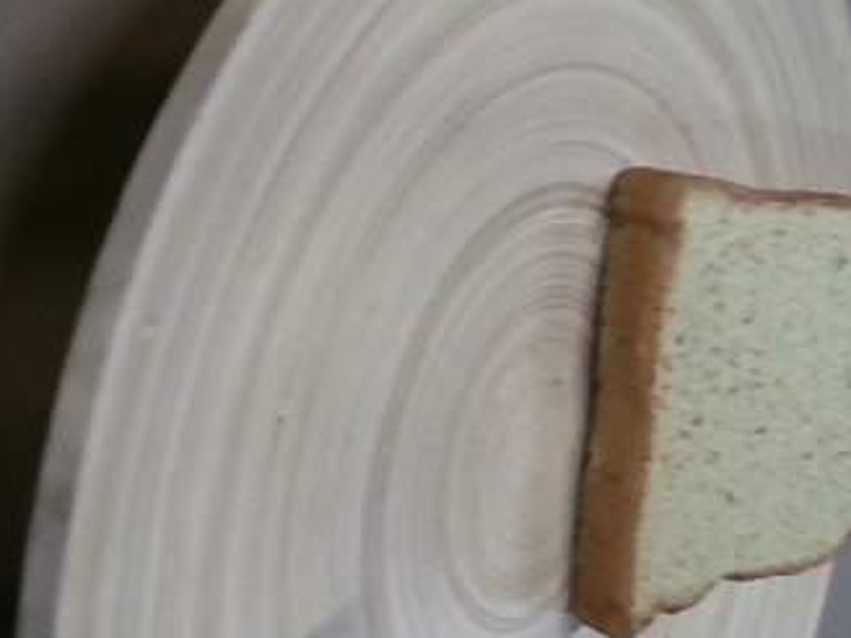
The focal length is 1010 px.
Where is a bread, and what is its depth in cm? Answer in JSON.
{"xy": [771, 325], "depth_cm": 26.2}
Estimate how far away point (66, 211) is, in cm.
14.9
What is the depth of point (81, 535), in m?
0.11
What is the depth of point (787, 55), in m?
0.27
